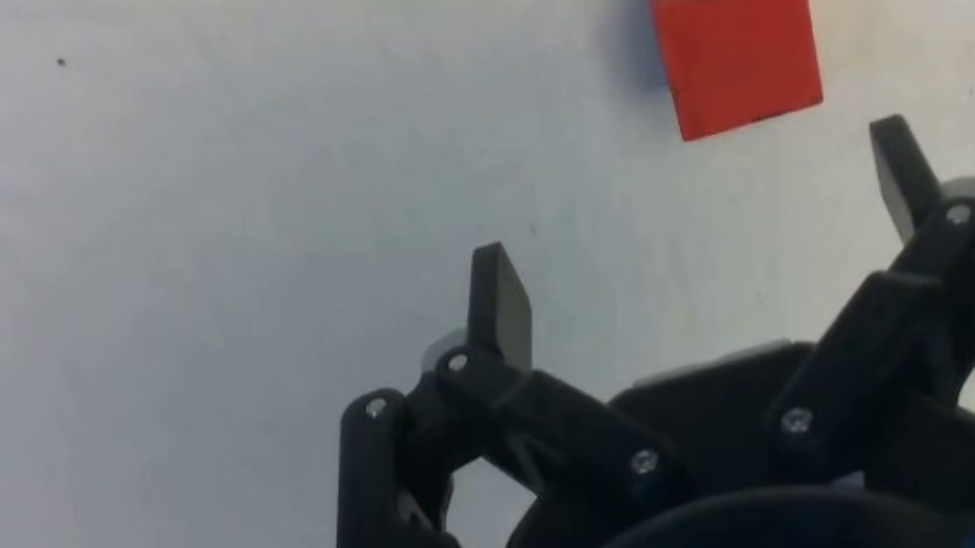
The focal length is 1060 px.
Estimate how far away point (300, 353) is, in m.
0.484
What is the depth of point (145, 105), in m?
0.414
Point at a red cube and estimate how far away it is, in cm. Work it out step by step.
Location: (733, 27)
Opposite edges: (660, 49), (808, 9)
Size in pixels = sqrt((808 - 660)^2 + (49 - 9)^2) = 153 px
Physical size ≈ 4.7 cm
Depth = focal length * physical size / size in pixels = 1060 * 4.7 / 153 = 32.6 cm
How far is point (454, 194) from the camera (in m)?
0.435
